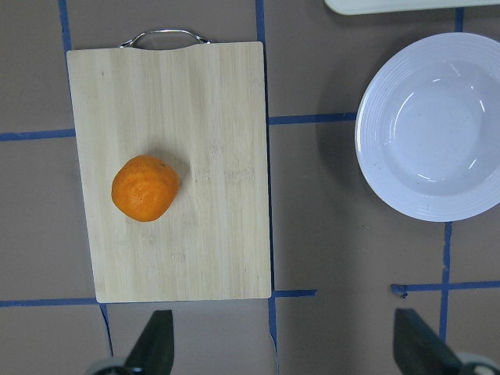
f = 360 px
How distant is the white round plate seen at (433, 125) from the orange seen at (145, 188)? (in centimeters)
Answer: about 36.2 cm
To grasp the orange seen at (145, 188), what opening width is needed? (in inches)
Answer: about 2.8 in
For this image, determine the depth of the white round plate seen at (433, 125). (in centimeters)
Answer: about 45.7 cm
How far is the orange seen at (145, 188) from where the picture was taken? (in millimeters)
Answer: about 409 mm
